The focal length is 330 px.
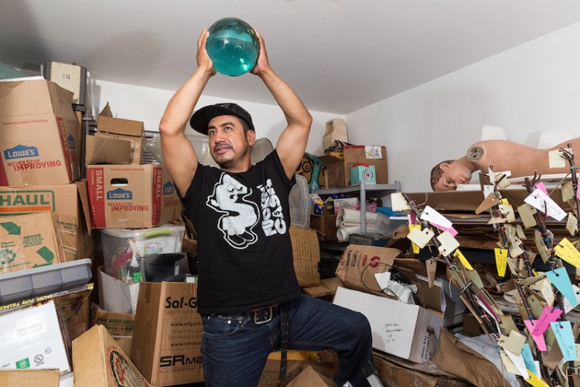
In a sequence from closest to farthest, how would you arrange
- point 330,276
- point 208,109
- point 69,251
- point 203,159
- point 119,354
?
1. point 119,354
2. point 208,109
3. point 69,251
4. point 203,159
5. point 330,276

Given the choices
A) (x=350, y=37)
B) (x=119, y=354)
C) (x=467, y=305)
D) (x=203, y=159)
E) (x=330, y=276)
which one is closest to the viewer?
(x=467, y=305)

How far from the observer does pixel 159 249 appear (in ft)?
6.89

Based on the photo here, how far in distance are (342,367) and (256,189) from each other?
0.80 metres

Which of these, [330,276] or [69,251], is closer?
[69,251]

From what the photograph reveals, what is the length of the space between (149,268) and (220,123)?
1.06m

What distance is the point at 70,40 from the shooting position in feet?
7.04

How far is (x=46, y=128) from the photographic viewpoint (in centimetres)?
189

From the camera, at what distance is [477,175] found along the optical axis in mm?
2459

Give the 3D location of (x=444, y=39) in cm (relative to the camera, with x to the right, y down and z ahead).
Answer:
(102, -101, 219)

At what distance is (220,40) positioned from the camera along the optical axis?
1.07 meters

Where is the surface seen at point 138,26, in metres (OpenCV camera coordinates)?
(-0.92, -1.01, 2.02)

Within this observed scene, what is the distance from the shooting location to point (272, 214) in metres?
1.30

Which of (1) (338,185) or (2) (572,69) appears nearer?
(2) (572,69)

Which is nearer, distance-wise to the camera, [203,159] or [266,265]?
[266,265]

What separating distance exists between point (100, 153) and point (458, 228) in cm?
213

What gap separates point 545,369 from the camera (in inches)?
27.5

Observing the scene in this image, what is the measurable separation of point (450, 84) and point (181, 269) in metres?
2.49

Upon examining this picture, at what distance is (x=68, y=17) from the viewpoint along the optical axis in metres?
1.89

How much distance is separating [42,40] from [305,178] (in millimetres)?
2179

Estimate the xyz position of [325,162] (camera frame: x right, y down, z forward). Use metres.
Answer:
(0.37, -0.32, 3.53)

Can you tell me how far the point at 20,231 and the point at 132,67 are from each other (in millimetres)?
1528

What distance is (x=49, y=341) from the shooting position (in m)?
1.00
